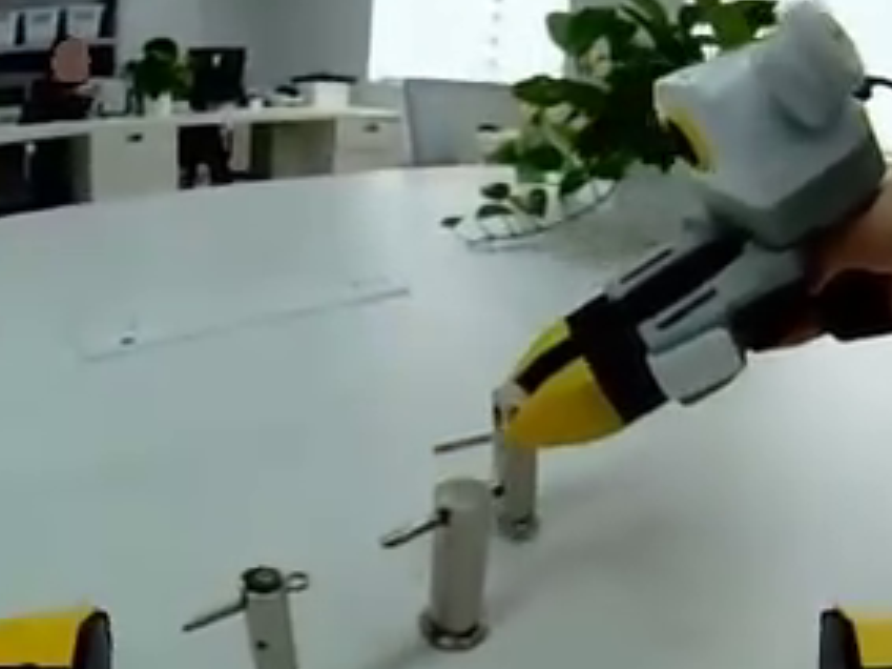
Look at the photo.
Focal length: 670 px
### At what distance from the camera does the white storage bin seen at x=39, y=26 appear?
405.7 cm.

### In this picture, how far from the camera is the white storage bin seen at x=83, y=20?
429.3 cm.

